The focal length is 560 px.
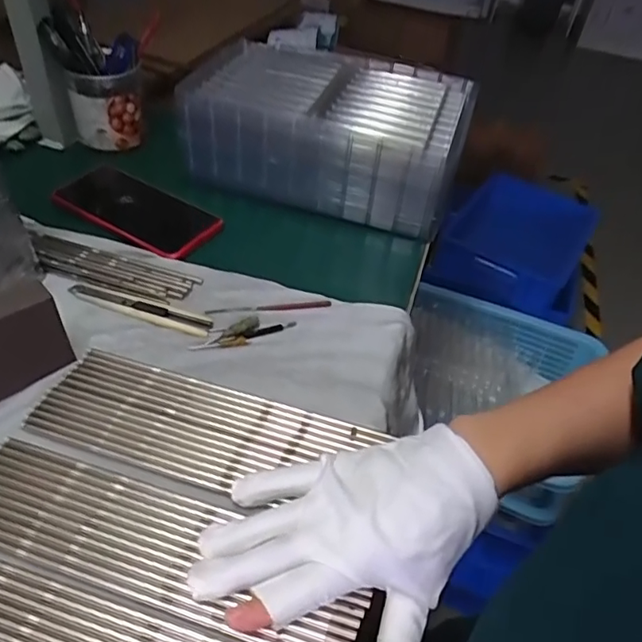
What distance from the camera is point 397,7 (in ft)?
4.838

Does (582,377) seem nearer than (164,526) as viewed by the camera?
No

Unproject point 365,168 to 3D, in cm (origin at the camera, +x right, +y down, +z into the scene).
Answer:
(4.2, -14.5, 52.6)

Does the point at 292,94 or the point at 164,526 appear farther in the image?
the point at 292,94

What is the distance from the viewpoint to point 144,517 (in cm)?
33.8

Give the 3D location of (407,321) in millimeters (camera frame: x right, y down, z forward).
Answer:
(75, 0, 481)

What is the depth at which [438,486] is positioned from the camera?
315mm

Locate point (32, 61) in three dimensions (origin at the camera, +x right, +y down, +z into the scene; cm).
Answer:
(-28.6, -25.7, 55.1)

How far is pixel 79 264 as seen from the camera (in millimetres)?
477

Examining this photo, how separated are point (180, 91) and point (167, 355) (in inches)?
10.43

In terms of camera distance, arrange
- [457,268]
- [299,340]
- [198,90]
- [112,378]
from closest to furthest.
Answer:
[112,378]
[299,340]
[198,90]
[457,268]

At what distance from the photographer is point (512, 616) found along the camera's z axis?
245 millimetres

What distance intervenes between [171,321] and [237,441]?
0.127 m

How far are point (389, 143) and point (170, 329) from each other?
10.04 inches

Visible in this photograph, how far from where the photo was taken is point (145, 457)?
1.210ft

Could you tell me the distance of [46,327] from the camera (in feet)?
1.259

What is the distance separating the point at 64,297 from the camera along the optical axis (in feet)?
1.521

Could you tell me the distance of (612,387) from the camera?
351 mm

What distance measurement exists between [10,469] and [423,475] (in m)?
0.259

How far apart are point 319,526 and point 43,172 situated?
1.606 feet

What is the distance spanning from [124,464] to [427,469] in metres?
0.195

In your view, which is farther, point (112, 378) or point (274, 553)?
point (112, 378)

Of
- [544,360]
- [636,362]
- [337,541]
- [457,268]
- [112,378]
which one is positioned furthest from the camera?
[457,268]
